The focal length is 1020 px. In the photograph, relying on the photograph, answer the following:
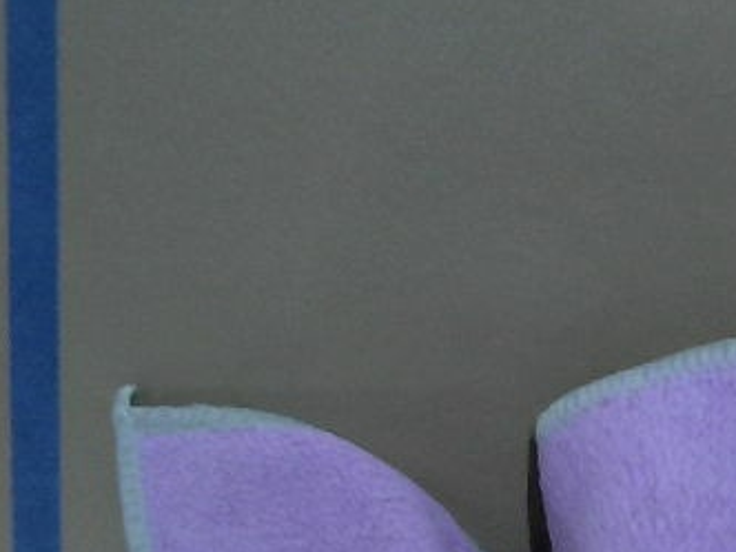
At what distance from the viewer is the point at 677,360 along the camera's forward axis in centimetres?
19.2

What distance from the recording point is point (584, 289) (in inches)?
8.47

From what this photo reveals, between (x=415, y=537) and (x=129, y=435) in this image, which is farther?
(x=129, y=435)

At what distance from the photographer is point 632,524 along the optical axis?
0.180 metres

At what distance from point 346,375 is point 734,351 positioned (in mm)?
80

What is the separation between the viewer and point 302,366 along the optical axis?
219 millimetres

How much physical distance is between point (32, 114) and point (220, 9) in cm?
4.3

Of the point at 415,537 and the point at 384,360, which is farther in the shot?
the point at 384,360

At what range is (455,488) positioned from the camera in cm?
22.0

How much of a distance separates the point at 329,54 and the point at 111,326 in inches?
2.83

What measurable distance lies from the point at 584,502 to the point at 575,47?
0.304 feet

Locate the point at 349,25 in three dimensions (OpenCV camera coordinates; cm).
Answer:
(-0.3, -5.0, 21.3)

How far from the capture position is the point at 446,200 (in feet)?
0.705

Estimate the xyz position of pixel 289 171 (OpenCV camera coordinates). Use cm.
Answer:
(-1.6, -2.1, 21.6)

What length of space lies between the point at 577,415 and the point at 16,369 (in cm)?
11.6

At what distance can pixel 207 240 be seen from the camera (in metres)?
0.218

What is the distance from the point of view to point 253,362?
0.220 meters

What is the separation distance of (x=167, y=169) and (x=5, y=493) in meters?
0.077

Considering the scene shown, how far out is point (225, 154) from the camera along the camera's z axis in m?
0.216

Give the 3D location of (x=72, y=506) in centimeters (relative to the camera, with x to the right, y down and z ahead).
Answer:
(-6.2, 4.9, 22.3)
